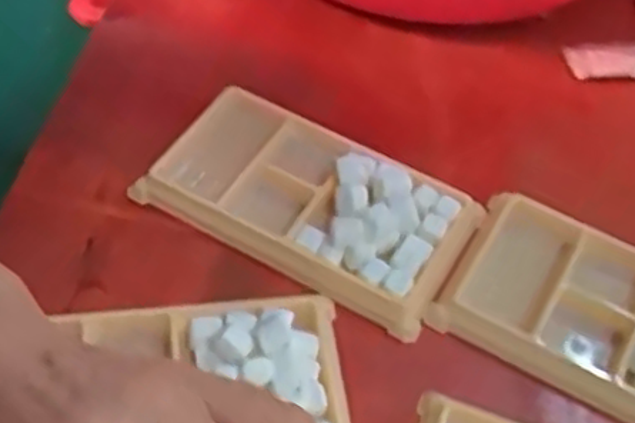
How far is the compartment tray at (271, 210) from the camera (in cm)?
36.6
